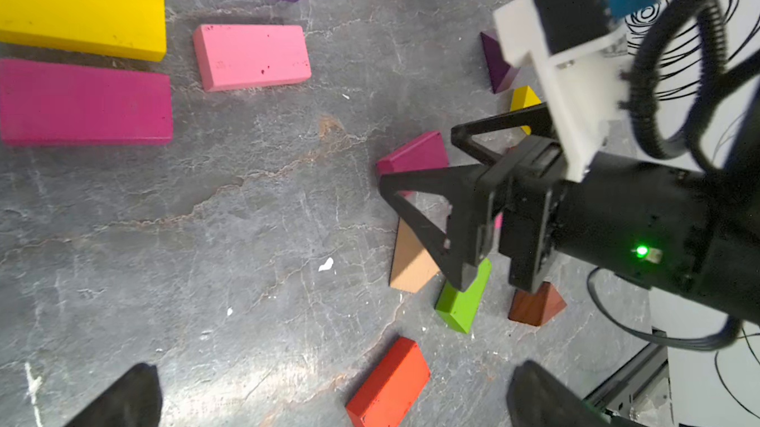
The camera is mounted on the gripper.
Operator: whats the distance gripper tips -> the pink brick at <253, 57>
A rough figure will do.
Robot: Approx. 0.15 m.
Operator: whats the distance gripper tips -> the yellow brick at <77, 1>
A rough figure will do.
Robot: Approx. 0.16 m.
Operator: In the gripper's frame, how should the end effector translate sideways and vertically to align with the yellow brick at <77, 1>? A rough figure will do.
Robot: Left: 0.10 m, up: 0.08 m.
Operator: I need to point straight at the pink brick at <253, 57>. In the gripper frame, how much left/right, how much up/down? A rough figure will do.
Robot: Left: 0.04 m, up: 0.05 m.
